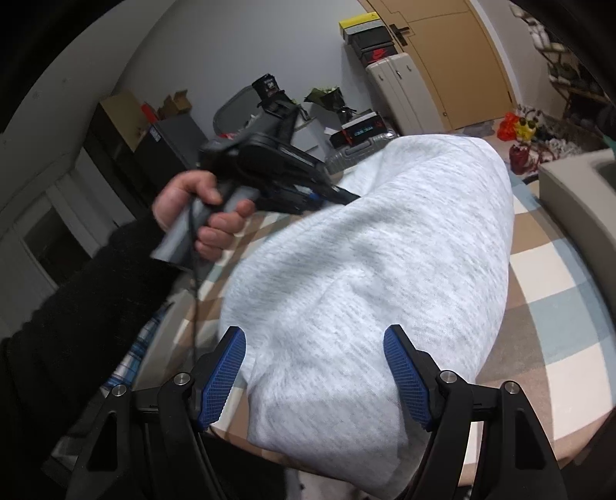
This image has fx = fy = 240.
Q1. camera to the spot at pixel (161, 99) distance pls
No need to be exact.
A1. ~162cm

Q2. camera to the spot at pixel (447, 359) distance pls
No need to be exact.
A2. ~11cm

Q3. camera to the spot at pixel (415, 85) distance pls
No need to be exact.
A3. ~101cm

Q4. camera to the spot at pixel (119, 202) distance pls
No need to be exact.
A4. ~211cm

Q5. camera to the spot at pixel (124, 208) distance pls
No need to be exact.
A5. ~218cm

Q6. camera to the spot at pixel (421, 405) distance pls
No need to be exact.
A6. ~7cm

